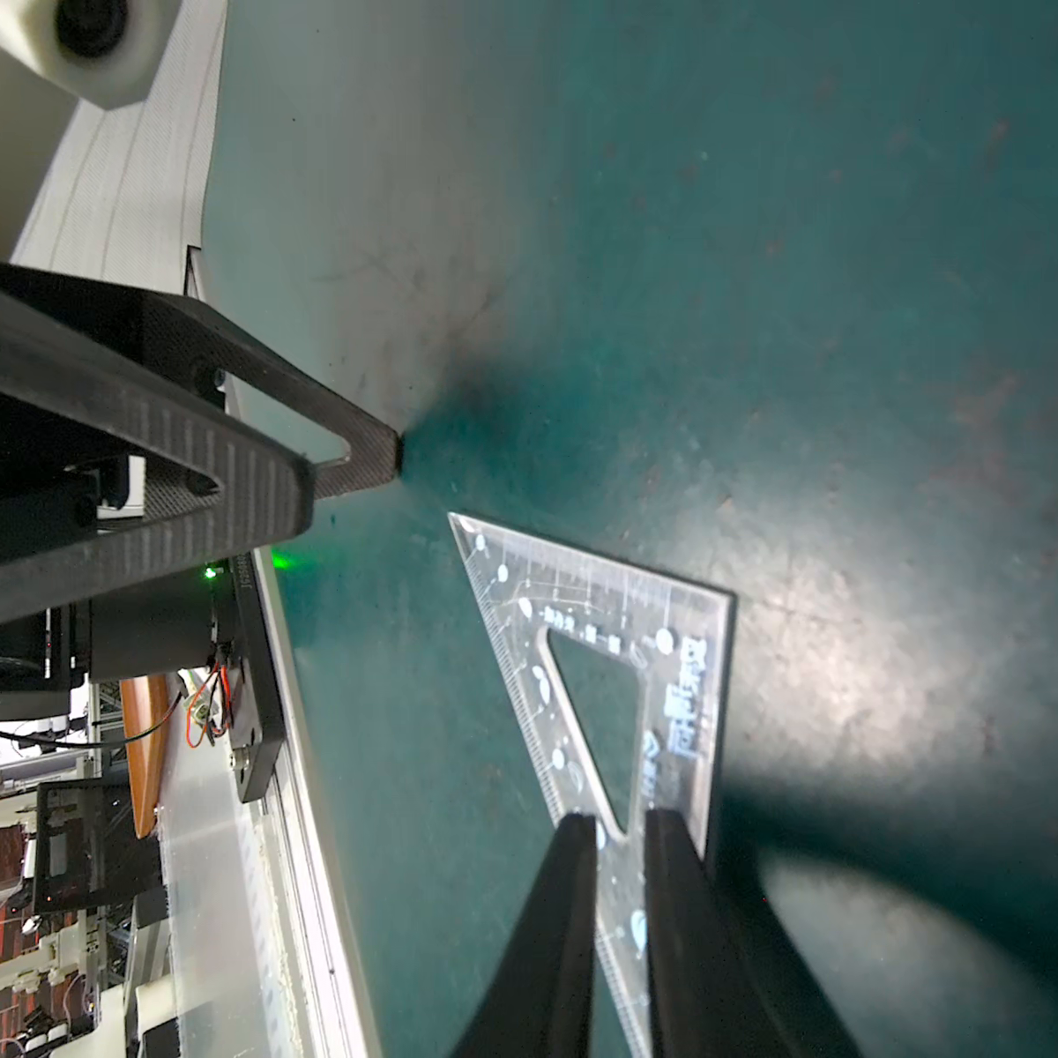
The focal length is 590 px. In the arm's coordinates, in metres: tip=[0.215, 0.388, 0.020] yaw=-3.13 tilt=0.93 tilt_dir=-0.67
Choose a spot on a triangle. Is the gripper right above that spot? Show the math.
Triangle: pixel (690, 643)
Going straight down, the gripper lands at: (657, 832)
Error right in the image ~ 0.009 m
Error up in the image ~ 0.032 m
Image right, in the arm's axes = (cos(yaw), sin(yaw)) = (cos(-3.13), sin(-3.13)) = (-1.000, -0.012)
Image up, in the arm's axes = (-sin(yaw), cos(yaw)) = (0.012, -1.000)
Move = error right * image right + error up * image up = 0.009 * (-1.000, -0.012) + 0.032 * (0.012, -1.000) = (-0.009, -0.032) m
New position = tip + move = (0.215, 0.388) + (-0.009, -0.032) = (0.206, 0.356) m
Length of the move = sqrt((-0.009)**2 + (-0.032)**2) = 0.033 m
Lined up (within 0.02 m)? 0.033 >= 0.02, so no
